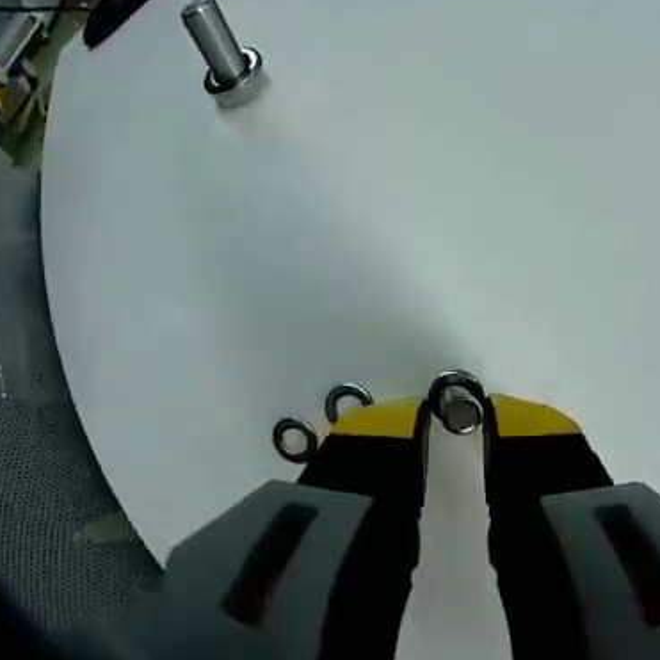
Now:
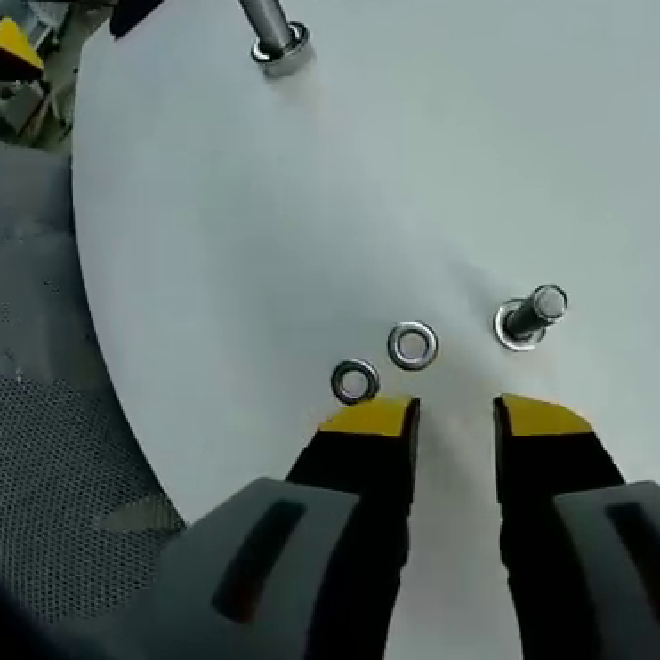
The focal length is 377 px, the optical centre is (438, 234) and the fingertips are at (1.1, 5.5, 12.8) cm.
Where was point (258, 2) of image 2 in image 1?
[208, 31]
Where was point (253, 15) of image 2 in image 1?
[203, 43]
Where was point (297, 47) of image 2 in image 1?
[250, 75]
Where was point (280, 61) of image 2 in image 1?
[233, 91]
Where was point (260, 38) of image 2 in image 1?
[211, 67]
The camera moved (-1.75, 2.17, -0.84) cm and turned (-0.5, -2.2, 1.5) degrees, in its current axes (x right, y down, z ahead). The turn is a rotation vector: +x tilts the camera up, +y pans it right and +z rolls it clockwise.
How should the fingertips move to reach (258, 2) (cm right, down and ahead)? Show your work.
In image 1: (208, 31)
Lens distortion: too large to triangulate
Depth by eye ≈ 15.3 cm
Right of the camera ≈ -9.4 cm
Down from the camera ≈ -12.1 cm
Offset = (right, down, depth) − fingertips = (-9.4, -12.1, 15.3) − (1.1, 5.5, 12.8) = (-10.5, -17.6, 2.5) cm
Would closing now pinch that exact spot? no
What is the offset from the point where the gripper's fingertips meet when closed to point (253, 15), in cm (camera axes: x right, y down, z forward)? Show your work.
In image 1: (203, 43)
Lens distortion: too large to triangulate
Depth by eye ≈ 16.0 cm
Right of the camera ≈ -10.0 cm
Down from the camera ≈ -11.8 cm
Offset = (right, down, depth) − fingertips = (-10.0, -11.8, 16.0) − (1.1, 5.5, 12.8) = (-11.1, -17.3, 3.2) cm
Would closing now pinch that exact spot? no
